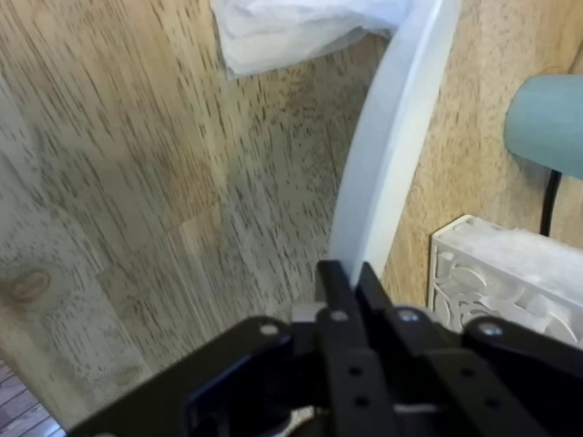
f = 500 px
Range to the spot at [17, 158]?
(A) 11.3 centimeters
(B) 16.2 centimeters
(B) 16.2 centimeters
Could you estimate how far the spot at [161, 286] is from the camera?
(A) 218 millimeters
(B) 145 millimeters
(A) 218 millimeters
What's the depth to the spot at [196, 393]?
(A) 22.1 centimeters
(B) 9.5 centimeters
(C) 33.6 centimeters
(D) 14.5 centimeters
(B) 9.5 centimeters
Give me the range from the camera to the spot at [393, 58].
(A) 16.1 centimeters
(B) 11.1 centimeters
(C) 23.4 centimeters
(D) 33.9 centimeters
(A) 16.1 centimeters
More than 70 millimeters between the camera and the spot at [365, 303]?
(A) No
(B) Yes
(B) Yes
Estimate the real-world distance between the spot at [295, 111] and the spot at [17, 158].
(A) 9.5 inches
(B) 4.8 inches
(B) 4.8 inches
